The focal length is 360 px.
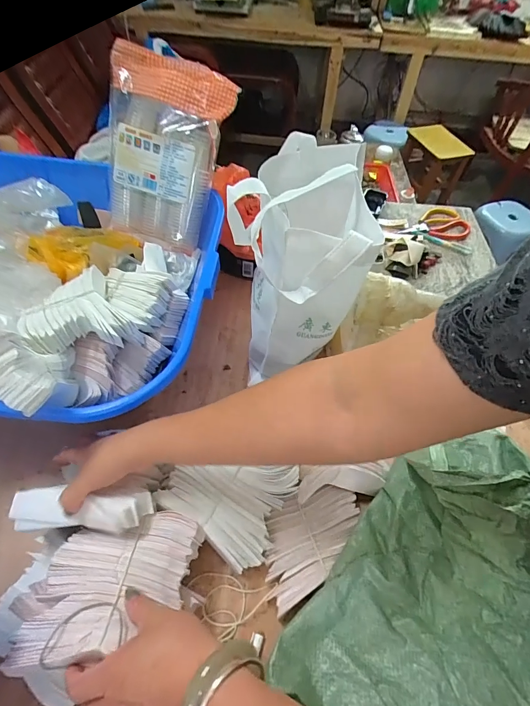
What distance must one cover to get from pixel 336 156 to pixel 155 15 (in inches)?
88.74

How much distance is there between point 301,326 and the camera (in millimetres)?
504

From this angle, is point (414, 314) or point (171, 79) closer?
point (414, 314)

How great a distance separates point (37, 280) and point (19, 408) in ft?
0.961

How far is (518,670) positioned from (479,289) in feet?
1.243

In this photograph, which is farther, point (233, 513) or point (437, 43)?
point (437, 43)

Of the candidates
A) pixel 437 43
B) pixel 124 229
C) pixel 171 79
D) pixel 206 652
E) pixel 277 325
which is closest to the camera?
pixel 206 652

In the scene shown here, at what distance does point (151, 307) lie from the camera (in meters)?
0.517

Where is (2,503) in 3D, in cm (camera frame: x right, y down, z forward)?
(-36.8, 21.1, 50.9)

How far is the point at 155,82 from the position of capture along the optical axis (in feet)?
1.896

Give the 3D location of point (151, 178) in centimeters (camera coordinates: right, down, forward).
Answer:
(-19.9, -30.6, 63.6)

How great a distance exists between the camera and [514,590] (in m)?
0.378

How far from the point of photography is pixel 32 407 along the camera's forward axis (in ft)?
1.116

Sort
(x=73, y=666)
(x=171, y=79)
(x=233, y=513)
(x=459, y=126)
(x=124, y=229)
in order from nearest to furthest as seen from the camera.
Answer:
1. (x=73, y=666)
2. (x=233, y=513)
3. (x=171, y=79)
4. (x=124, y=229)
5. (x=459, y=126)

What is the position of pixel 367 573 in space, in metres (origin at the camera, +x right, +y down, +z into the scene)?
(0.124, 0.267, 0.439)

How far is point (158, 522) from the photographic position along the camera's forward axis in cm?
42.6

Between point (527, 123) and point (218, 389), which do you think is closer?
point (218, 389)

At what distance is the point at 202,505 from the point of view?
44.1 centimetres

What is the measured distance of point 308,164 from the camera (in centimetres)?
49.8

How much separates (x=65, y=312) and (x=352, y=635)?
20.69 inches

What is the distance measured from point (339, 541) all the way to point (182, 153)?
638 mm

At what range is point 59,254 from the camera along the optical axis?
58.1 centimetres

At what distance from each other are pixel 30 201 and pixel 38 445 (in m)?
0.383
